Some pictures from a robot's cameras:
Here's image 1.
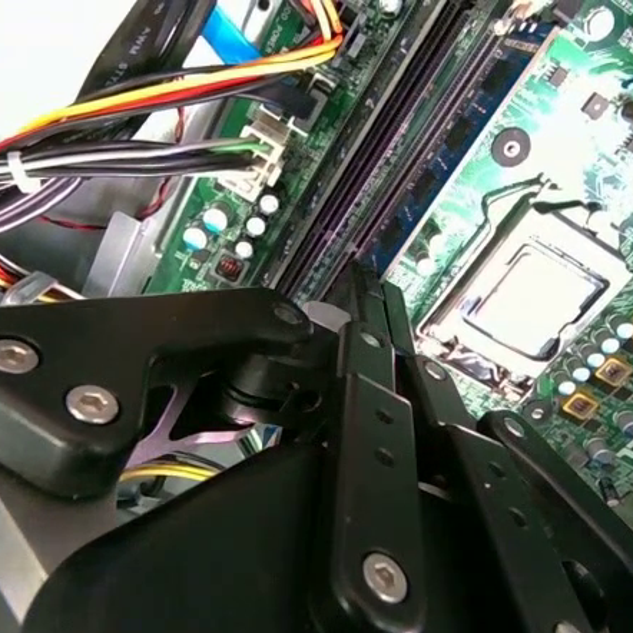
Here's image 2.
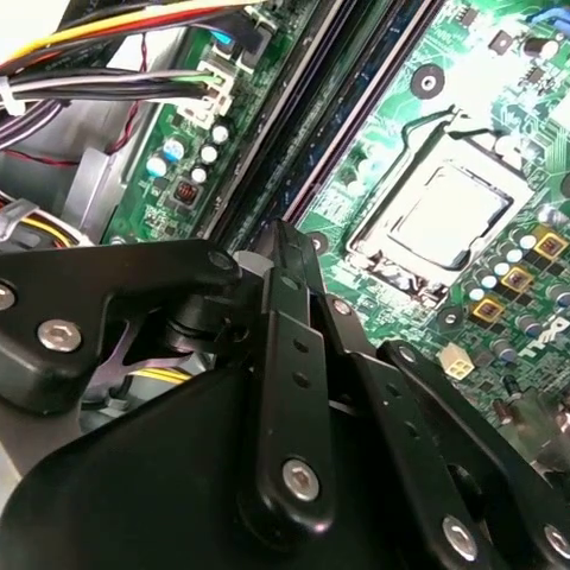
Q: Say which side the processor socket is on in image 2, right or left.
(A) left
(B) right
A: B
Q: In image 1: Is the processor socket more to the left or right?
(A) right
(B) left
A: A
